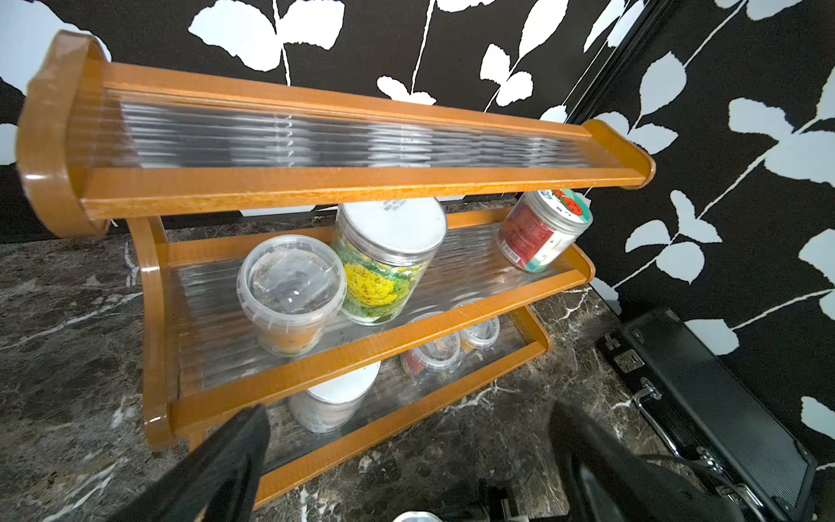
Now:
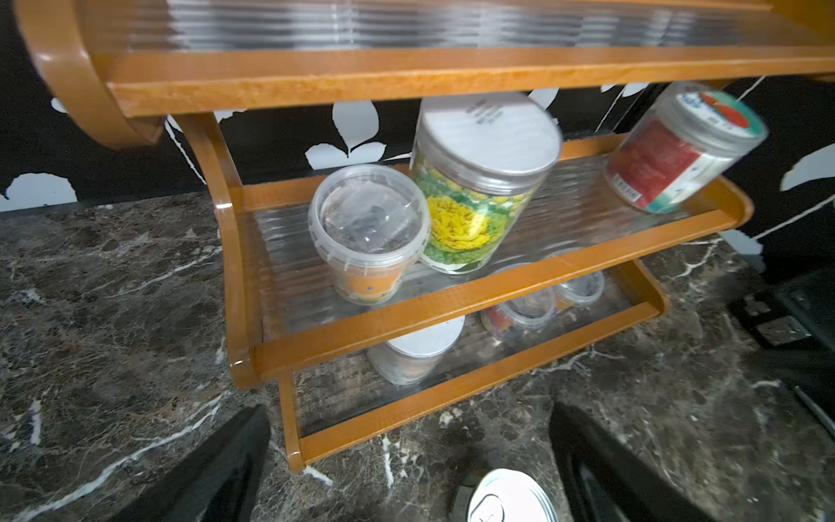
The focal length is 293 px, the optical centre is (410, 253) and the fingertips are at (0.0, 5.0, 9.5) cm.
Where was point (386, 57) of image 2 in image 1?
[308, 175]
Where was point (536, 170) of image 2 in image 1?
[427, 249]
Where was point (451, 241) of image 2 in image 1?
[366, 298]
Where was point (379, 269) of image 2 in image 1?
[299, 327]
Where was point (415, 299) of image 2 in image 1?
[334, 349]
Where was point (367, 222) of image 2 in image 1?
[291, 285]
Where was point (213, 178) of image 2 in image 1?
[142, 241]
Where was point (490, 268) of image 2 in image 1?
[403, 318]
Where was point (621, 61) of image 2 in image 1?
[478, 181]
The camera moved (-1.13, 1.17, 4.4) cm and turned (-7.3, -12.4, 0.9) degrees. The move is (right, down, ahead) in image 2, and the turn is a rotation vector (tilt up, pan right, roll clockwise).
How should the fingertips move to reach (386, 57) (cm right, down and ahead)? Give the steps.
In image 1: (308, 175)
Lens distortion: small
Corrected for the turn = (308, 175) rotated by (7.3, 12.4, -0.9) degrees = (371, 140)
Parallax in y = 140 - 57 = 83 px
Pixels from centre = 140 - 253 = -113 px
Depth = (focal length * move down - pixels from centre * move ahead) / parallax = (293 * 1.17 - (-113) * 4.4) / 83 = (342.81 - (-497.2)) / 83 = 840.01 / 83 = 10.1 cm
Right of the camera: about -0.8 cm
Down from the camera: about -6.3 cm
Offset = (right, down, depth) - fingertips = (-0.8, -6.3, 10.1) - (0.0, 5.0, 9.5) = (-0.8, -11.3, 0.6) cm
If I closed now, would that point be between the fingertips? no
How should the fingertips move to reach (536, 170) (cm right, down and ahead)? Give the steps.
In image 1: (427, 249)
Lens distortion: small
Corrected for the turn = (427, 249) rotated by (7.3, 12.4, -0.9) degrees = (493, 210)
Parallax in x = 493 - 536 = -43 px
Pixels from centre = 493 - 410 = 83 px
Depth = (focal length * move right - pixels from centre * move ahead) / parallax = (293 * (-1.13) - 83 * 4.4) / (-43) = (-331.09 - 365.2) / (-43) = -696.29 / (-43) = 16.2 cm
Right of the camera: about 7.0 cm
Down from the camera: about -4.3 cm
Offset = (right, down, depth) - fingertips = (7.0, -4.3, 16.2) - (0.0, 5.0, 9.5) = (7.0, -9.3, 6.7) cm
If I closed now, would that point be between the fingertips? no
